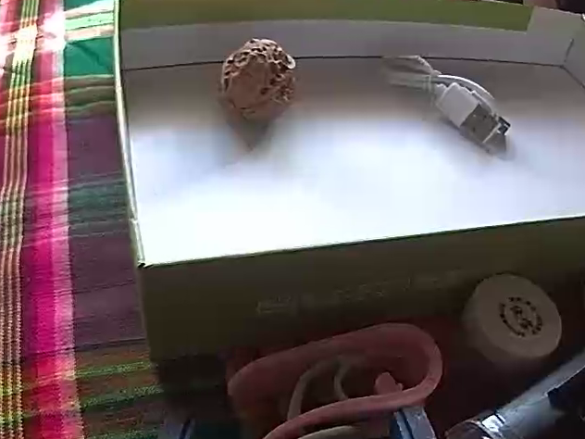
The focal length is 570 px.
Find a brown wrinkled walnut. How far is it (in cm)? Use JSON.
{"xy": [255, 90], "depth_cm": 19.1}
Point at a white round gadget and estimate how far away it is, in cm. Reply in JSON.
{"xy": [512, 319], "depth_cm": 13.9}
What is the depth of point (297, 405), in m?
0.127
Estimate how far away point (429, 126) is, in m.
0.221
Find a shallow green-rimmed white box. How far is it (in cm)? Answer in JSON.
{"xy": [352, 211], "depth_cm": 18.2}
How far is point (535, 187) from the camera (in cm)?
20.6
